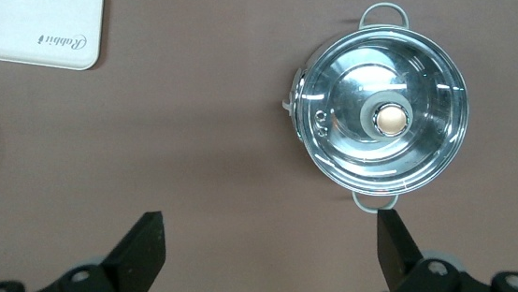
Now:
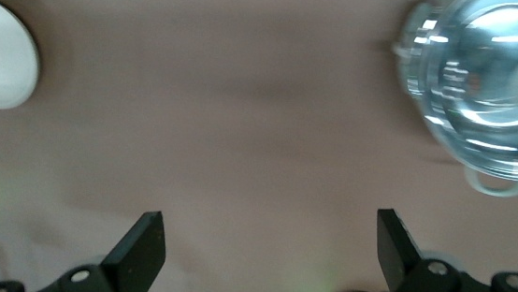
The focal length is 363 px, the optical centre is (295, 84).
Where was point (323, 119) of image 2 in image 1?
[239, 174]
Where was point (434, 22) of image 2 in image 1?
[304, 80]
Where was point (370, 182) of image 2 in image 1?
[287, 226]
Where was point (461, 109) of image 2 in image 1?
[333, 144]
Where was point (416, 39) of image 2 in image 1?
[295, 95]
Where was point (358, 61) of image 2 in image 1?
[262, 120]
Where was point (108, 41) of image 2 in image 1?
[41, 128]
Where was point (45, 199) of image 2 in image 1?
out of view
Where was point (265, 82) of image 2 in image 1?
[186, 148]
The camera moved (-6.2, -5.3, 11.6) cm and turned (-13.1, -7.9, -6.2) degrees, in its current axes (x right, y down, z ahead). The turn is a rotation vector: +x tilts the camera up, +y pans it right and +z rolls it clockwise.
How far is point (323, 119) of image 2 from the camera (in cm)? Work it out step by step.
Match in image 1: (239, 174)
Lens distortion: small
Corrected for the turn = (239, 174) rotated by (13.1, 7.9, 6.2) degrees = (286, 85)
Disparity in x = 286 - 323 = -37 px
Pixels from centre = 286 - 295 = -9 px
Depth = (focal length · move right - pixels from centre · move ahead) / disparity = (363 · (-6.2) - (-9) · 11.6) / (-37) = (-2250.6 - (-104.4)) / (-37) = -2146.2 / (-37) = 58.0 cm
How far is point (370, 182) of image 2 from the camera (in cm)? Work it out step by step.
Match in image 1: (287, 226)
Lens distortion: small
Corrected for the turn = (287, 226) rotated by (13.1, 7.9, 6.2) degrees = (326, 138)
Disparity in x = 326 - 370 = -44 px
Pixels from centre = 326 - 295 = 31 px
Depth = (focal length · move right - pixels from centre · move ahead) / disparity = (363 · (-6.2) - 31 · 11.6) / (-44) = (-2250.6 - 359.6) / (-44) = -2610.2 / (-44) = 59.3 cm
